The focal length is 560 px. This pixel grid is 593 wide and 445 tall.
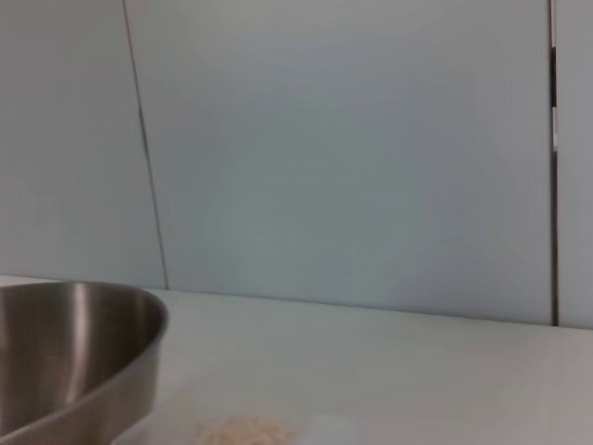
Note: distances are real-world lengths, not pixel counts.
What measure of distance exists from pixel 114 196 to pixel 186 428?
0.359 metres

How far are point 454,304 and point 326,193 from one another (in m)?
0.152

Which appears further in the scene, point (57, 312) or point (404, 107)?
point (404, 107)

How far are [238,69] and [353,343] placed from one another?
274 mm

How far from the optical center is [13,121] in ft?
2.241

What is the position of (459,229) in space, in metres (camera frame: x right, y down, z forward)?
(0.132, 0.005, 0.477)

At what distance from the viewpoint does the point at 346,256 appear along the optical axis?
0.533 metres

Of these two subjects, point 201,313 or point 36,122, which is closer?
point 201,313

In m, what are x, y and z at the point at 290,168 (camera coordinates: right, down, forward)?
(-0.012, -0.053, 0.535)

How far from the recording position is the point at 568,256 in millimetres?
442

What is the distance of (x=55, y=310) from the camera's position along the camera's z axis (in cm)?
35.6

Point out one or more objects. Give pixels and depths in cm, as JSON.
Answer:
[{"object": "bowl", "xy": [75, 352], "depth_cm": 35.5}]

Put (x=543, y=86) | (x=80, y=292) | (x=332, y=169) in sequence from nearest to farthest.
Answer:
1. (x=80, y=292)
2. (x=543, y=86)
3. (x=332, y=169)

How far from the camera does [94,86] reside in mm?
613

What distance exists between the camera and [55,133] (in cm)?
65.8

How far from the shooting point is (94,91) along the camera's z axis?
0.616 metres

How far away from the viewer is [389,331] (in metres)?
0.481

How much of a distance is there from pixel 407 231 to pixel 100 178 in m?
0.361
